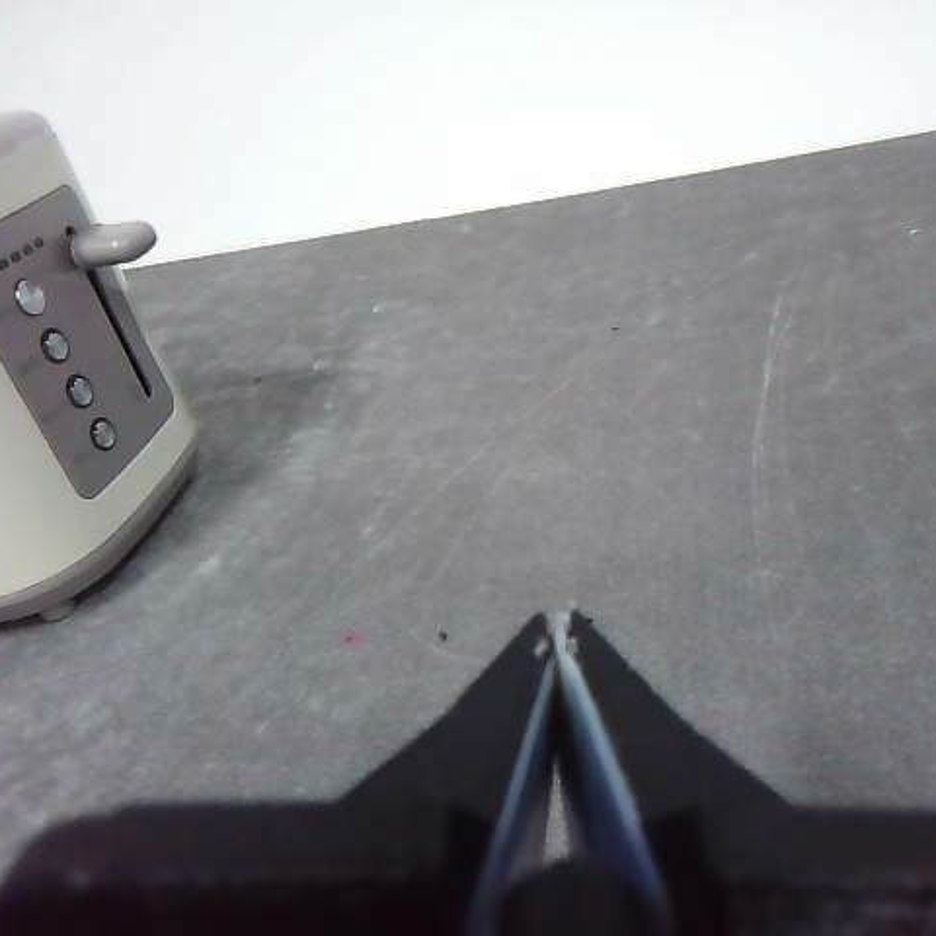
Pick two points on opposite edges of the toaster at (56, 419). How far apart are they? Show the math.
Physical size ≈ 19.9 cm
Endpoints: (56, 139), (56, 617)
Size in pixels = 617 - 139 = 478 px
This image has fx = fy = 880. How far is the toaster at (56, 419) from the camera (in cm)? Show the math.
Distance = focal length · physical size / size in pixels = 880 · 19.9 / 478 = 36.6 cm
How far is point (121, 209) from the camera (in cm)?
76.1
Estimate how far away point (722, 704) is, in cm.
26.8
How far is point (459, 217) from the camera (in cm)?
75.0
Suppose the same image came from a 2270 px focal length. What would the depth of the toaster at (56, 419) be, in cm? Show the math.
Distance = focal length · physical size / size in pixels = 2270 · 19.9 / 478 = 94.5 cm
